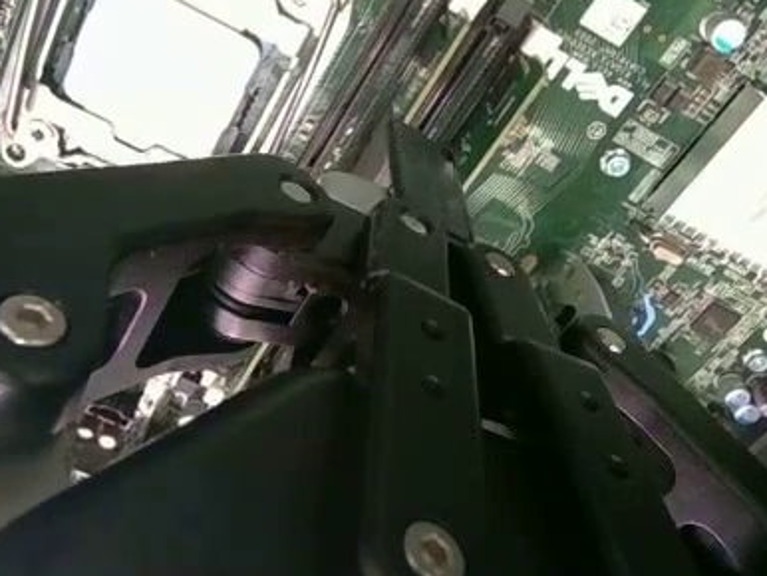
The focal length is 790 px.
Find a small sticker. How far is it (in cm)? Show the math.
Pixel: (616, 16)
Edge pixels: (593, 3), (634, 27)
Apparent size = sqrt((634 - 593)^2 + (27 - 3)^2) = 48 px
Real size: about 1.3 cm
Distance = focal length * real size / apparent size = 790 * 1.3 / 48 = 21.4 cm
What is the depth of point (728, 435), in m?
0.113
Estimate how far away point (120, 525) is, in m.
0.062
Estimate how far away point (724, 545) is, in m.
0.101
